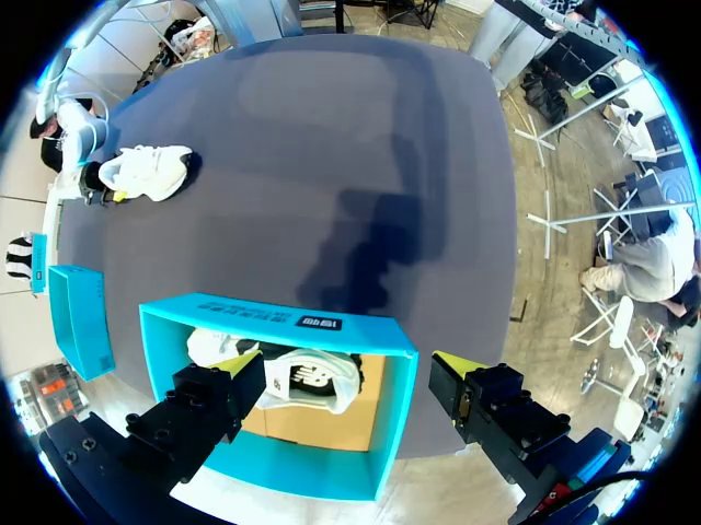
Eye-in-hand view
From where the picture was taken, point <231, 302> is about thirteen inches away.
Along the camera's viewing axis, the box at <274, 321> is eleven inches out.
For point <231, 260> versus point <481, 400>, closer to the camera is point <481, 400>.
The camera depth at point <531, 188> is forty-four inches.
The distance of the box at <274, 321> from point <202, 315> is about four inches.
From the lens, point <321, 218> is about fourteen inches away.
From the lens, point <329, 269> is about fourteen inches away.
In camera coordinates, point <202, 315> has a depth of ten inches.
